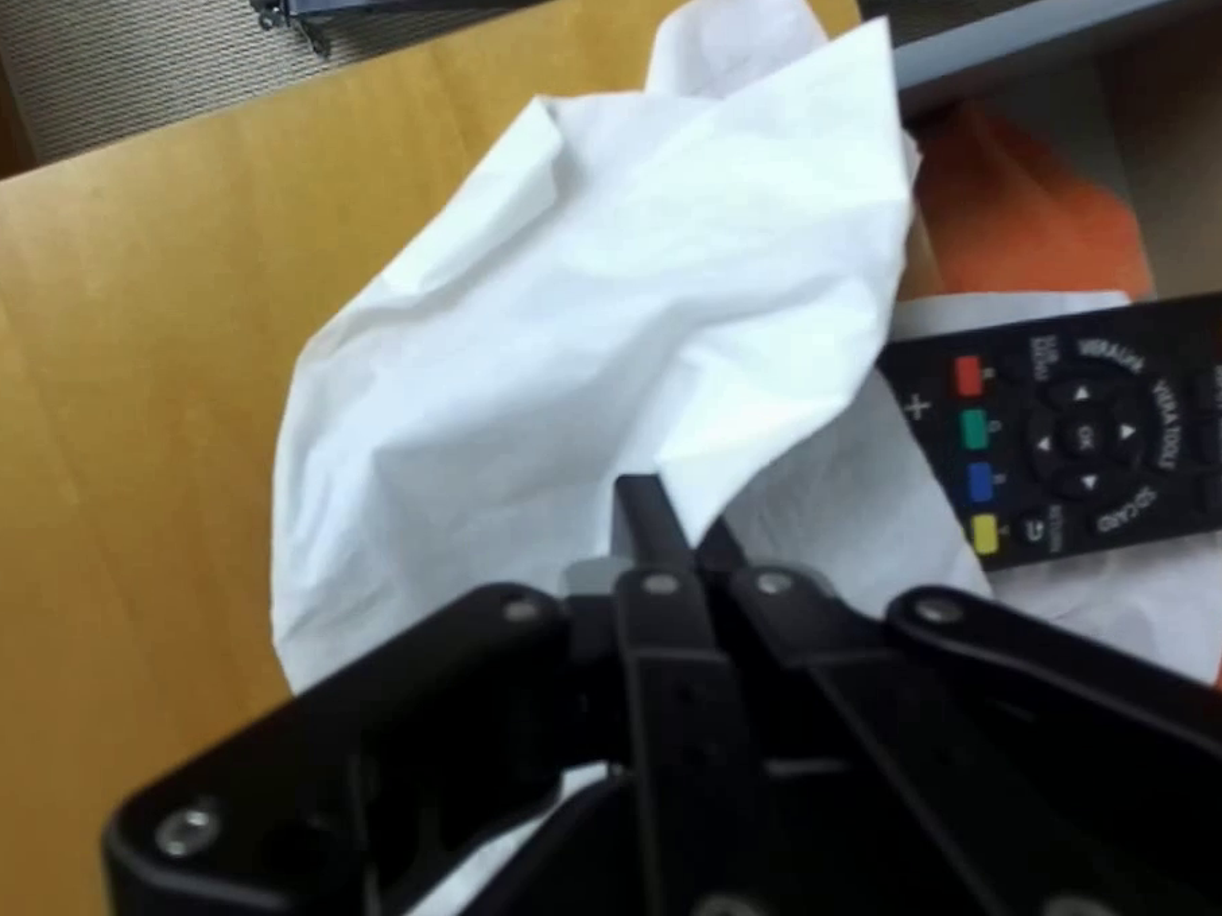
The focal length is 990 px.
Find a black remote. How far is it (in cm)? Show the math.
Location: (1110, 429)
Opposite edges: (1082, 314), (1121, 545)
Span in pixels = sqrt((1121 - 1082)**2 + (545 - 314)**2) = 234 px
Actual span ~ 4.9 cm
Distance = focal length * actual span / span in pixels = 990 * 4.9 / 234 = 20.7 cm
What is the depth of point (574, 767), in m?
0.128
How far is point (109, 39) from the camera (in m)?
0.925
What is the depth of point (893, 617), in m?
0.119
